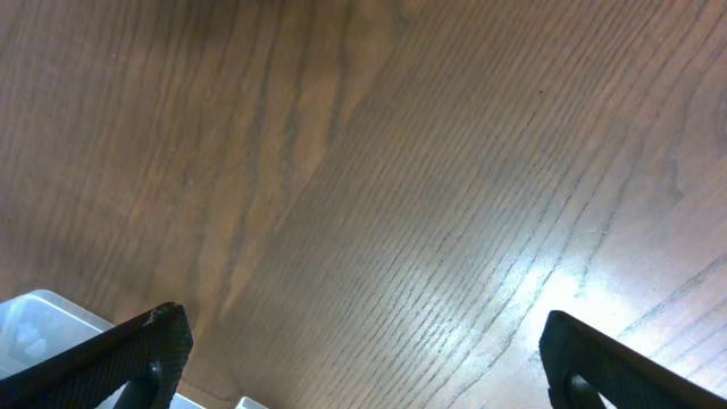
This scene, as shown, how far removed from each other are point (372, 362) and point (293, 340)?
0.178 feet

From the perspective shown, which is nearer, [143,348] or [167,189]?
[143,348]

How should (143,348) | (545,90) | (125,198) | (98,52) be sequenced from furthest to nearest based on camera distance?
(125,198) > (98,52) > (545,90) > (143,348)

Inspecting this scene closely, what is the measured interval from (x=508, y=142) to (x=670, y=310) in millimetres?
141

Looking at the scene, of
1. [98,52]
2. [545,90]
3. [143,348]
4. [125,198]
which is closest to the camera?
[143,348]

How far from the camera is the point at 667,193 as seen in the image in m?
0.20

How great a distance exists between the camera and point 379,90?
0.658 ft

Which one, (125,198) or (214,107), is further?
(125,198)

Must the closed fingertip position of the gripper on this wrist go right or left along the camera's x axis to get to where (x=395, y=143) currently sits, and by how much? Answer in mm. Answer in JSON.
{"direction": "right", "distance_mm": 20}

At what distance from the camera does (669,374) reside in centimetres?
6.3

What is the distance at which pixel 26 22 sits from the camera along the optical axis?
21.2 cm

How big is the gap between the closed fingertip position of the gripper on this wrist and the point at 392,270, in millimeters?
133

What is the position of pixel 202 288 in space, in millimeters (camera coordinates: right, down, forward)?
(-104, 56, 244)

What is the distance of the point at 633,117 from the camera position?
19.0 centimetres

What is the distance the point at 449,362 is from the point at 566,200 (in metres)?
0.12

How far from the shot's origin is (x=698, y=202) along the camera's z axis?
19.8 centimetres

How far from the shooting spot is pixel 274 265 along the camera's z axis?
0.767ft

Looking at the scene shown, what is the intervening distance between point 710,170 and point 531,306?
11.8 cm

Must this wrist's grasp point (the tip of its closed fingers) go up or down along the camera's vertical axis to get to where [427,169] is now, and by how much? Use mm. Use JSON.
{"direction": "up", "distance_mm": 54}

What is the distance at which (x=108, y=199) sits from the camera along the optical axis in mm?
235

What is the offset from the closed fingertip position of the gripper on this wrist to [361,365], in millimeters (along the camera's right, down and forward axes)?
(1, 73, 150)

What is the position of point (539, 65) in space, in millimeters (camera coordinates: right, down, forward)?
(92, -71, 189)

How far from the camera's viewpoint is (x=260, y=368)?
0.835ft

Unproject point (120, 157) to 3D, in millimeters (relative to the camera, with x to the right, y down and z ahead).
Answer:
(-148, -28, 227)

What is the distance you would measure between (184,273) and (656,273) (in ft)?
0.94

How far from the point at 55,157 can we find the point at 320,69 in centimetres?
18.0

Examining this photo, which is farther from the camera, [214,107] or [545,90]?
[214,107]
